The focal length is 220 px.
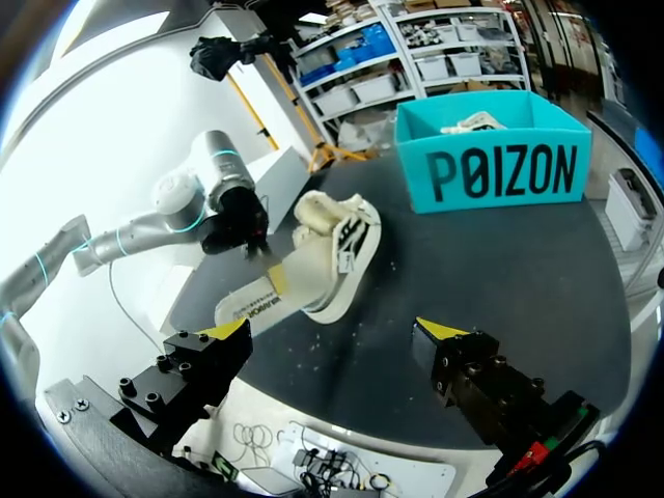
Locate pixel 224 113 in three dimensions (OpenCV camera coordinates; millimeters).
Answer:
(-1058, -1290, 1657)

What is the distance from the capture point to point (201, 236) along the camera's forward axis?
28.7 cm

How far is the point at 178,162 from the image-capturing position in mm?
1355

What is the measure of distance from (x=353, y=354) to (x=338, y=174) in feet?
1.821

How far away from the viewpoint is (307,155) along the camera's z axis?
240.6cm

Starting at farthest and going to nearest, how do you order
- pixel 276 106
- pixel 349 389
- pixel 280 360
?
pixel 276 106
pixel 280 360
pixel 349 389

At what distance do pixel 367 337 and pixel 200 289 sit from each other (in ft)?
1.915

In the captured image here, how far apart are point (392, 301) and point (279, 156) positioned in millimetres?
568

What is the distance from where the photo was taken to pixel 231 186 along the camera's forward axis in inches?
13.11

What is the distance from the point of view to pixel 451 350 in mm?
72

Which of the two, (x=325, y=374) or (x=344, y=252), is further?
(x=344, y=252)

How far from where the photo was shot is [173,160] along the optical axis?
4.310 feet

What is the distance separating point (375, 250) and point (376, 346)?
0.178m

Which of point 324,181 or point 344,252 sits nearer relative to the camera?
point 344,252

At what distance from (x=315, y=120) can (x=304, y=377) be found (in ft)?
8.574

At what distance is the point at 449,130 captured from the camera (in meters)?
0.421

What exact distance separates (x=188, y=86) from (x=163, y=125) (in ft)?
1.616

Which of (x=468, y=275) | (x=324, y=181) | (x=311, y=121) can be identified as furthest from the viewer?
(x=311, y=121)

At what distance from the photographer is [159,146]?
46.62 inches

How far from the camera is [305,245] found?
35.0 cm

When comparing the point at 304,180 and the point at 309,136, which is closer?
the point at 304,180

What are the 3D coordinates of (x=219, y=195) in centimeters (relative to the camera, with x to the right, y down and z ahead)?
(-19.0, -8.5, 32.4)

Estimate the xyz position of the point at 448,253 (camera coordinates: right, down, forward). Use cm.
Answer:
(18.8, 1.2, 32.4)
